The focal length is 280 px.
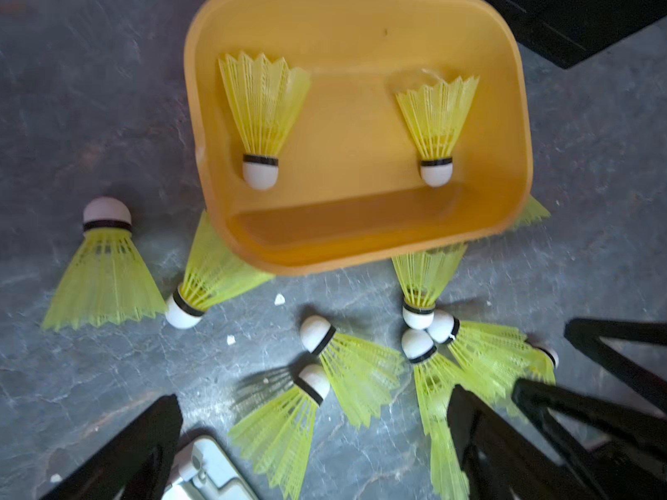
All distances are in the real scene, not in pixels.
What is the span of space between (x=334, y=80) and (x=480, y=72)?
12.4cm

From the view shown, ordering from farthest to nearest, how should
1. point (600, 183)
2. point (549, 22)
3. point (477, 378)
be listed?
point (600, 183), point (549, 22), point (477, 378)

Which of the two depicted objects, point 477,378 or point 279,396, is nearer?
point 279,396

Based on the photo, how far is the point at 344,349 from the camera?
0.22 m

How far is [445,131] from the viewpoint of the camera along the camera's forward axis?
0.24m

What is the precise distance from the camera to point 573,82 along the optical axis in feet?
1.12

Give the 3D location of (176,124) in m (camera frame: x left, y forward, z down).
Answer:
(0.120, 0.206, -0.090)

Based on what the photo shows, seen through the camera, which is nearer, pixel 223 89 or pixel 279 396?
pixel 223 89

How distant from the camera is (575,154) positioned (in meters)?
0.34

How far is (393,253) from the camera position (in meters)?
0.19

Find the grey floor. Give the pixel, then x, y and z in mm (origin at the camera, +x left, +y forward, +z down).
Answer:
(6,129), at (219, 173, -76)

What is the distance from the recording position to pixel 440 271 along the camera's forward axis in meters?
0.23

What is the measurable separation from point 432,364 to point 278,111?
232mm

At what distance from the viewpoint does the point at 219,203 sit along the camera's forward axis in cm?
16.1

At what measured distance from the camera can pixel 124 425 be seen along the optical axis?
198 mm

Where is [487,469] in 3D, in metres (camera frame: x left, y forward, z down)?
(-0.044, 0.085, 0.060)

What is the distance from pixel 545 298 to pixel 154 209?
1.322 feet

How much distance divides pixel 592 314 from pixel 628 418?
0.30m
